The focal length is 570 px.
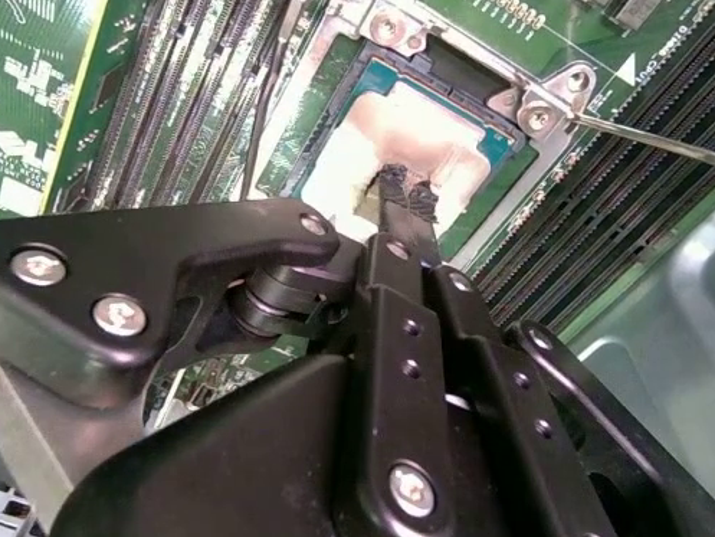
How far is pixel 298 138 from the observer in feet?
0.522

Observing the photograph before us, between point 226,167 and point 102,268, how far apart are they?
0.095 metres

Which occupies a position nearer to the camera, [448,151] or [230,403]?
[230,403]

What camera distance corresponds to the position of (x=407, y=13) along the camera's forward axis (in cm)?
13.8

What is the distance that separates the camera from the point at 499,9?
0.458 feet

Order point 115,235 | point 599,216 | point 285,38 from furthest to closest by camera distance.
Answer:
point 599,216
point 285,38
point 115,235

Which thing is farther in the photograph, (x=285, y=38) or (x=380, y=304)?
(x=285, y=38)

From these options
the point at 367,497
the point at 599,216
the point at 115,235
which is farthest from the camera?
the point at 599,216

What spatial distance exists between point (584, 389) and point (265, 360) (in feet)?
0.437

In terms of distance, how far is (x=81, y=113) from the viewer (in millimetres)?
129

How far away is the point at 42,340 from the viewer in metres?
0.064

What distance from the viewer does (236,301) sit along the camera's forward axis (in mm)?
109

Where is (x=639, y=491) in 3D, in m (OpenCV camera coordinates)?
(0.047, 0.037, 0.096)

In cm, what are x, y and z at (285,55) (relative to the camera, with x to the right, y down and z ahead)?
(-1.9, -5.5, 14.6)

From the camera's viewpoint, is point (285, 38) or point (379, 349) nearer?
point (379, 349)

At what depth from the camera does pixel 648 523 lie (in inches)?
3.60

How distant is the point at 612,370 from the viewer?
186 millimetres

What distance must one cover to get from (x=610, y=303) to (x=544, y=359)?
0.094 meters

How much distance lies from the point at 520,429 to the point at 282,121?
0.107 metres

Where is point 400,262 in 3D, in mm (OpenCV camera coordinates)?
(9, -1, 117)

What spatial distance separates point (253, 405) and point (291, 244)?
0.127 feet

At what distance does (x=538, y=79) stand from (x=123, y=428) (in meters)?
0.131

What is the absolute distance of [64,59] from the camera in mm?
149
